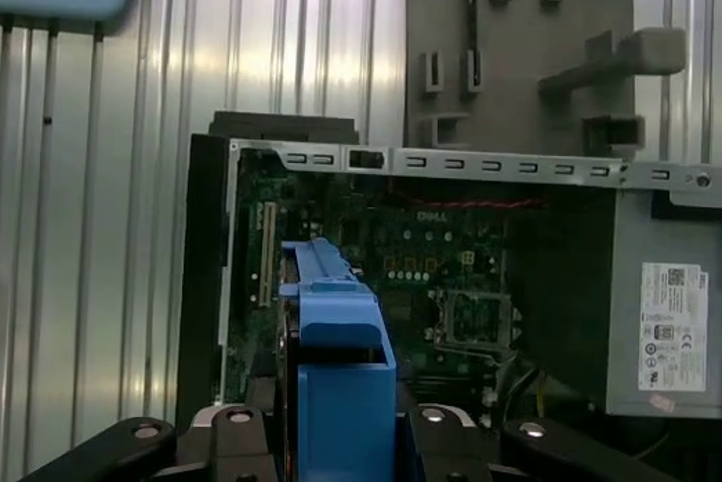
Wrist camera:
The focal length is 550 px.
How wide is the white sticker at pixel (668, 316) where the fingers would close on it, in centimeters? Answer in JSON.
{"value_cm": 4.2}
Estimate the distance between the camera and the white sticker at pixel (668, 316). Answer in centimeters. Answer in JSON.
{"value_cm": 33.3}
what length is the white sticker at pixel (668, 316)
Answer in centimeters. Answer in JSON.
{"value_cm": 7.8}
